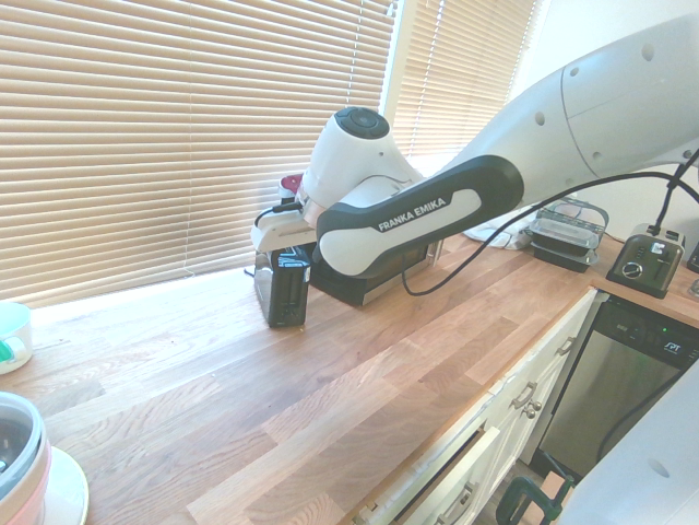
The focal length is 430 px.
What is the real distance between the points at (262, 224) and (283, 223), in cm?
3.1
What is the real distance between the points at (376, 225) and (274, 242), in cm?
24.8
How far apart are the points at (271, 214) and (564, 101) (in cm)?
39.9
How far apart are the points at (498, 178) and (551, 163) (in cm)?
4.6
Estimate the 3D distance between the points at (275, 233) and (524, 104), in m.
0.385
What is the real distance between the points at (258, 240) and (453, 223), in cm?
33.0
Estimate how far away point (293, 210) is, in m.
0.639
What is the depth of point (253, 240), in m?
0.668
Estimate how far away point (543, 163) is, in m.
0.384
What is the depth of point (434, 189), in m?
0.420
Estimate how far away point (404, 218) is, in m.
0.449
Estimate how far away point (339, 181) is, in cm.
56.5
